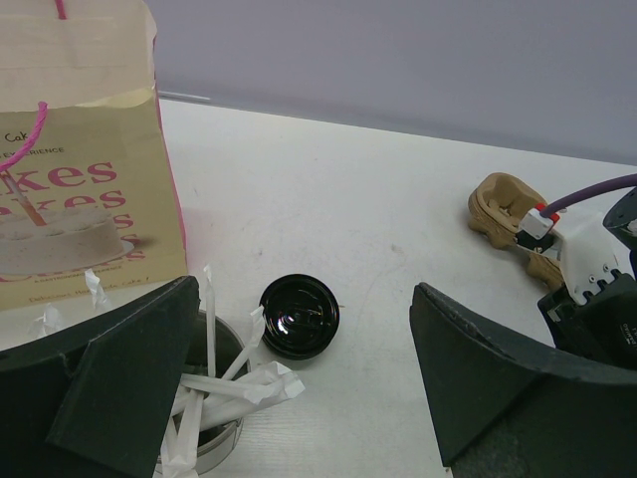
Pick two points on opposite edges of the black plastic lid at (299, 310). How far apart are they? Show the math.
Actual size ≈ 8.9 cm
Opposite edges: (296, 275), (305, 358)
Size in pixels = √((305 − 296)² + (358 − 275)²) = 83 px
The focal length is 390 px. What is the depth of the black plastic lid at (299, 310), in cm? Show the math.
Distance = focal length × actual size / size in pixels = 390 × 8.9 / 83 = 41.8 cm
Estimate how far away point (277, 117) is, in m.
0.66
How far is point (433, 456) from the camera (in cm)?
41.5
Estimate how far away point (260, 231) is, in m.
0.53
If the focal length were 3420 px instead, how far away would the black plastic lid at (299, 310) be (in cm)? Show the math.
Distance = focal length × actual size / size in pixels = 3420 × 8.9 / 83 = 366.7 cm
